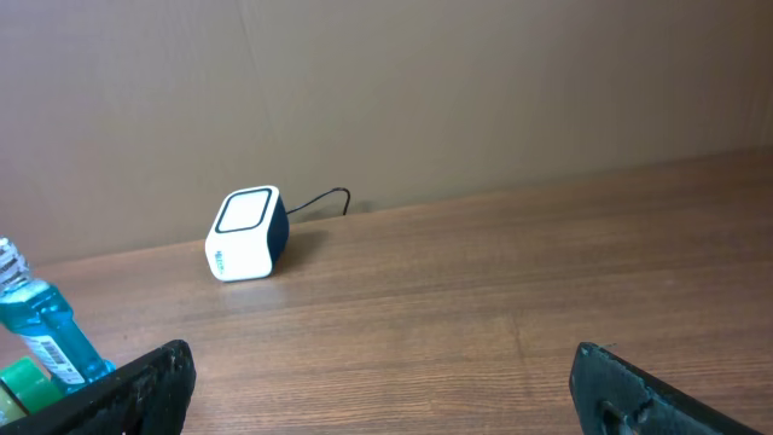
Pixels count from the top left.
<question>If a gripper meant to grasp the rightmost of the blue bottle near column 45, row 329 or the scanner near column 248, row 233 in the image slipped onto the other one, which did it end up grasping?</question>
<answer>the blue bottle</answer>
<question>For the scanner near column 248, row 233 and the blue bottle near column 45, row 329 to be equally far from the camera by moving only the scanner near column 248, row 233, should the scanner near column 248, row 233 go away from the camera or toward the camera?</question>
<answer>toward the camera</answer>
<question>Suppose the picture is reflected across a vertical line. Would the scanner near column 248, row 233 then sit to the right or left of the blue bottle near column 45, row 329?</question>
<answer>left</answer>
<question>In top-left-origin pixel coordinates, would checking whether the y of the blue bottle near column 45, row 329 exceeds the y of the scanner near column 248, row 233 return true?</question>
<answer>yes</answer>
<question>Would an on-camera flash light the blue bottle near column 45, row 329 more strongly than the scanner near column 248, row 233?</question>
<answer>yes</answer>
